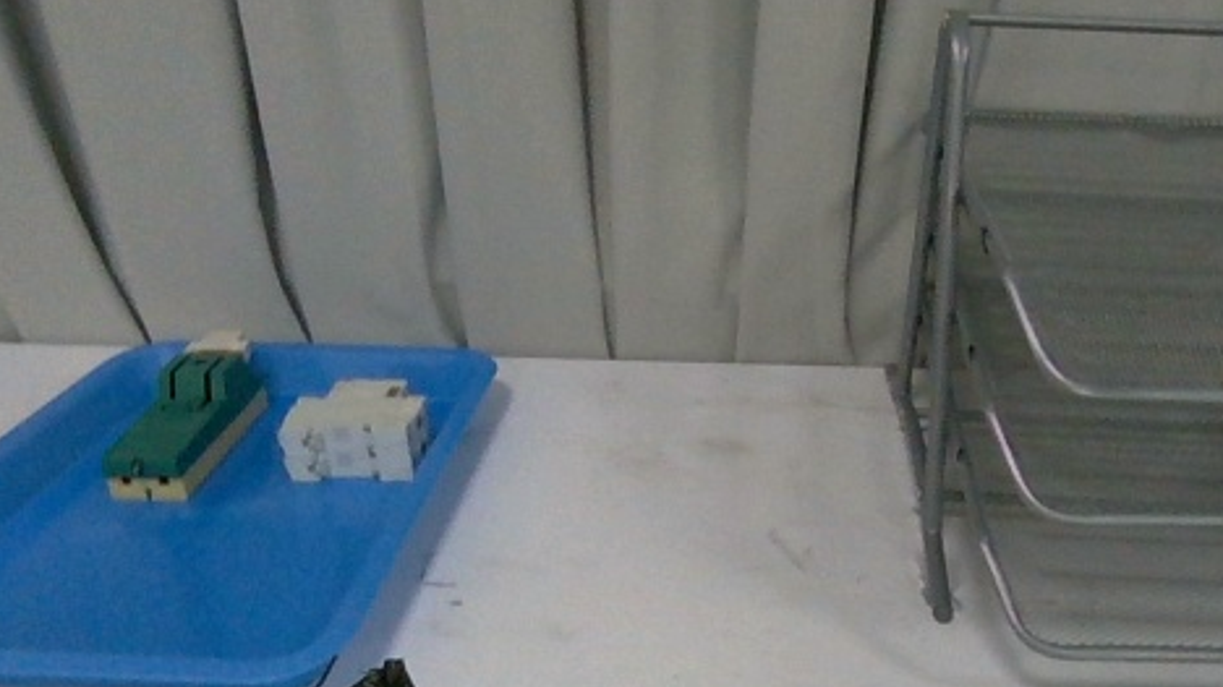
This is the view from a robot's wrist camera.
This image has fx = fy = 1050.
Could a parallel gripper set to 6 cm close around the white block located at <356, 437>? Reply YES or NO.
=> NO
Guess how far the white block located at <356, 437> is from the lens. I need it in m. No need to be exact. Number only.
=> 0.61
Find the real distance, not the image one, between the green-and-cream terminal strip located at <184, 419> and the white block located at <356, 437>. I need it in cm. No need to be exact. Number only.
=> 12
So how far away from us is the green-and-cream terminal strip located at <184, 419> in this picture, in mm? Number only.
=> 626
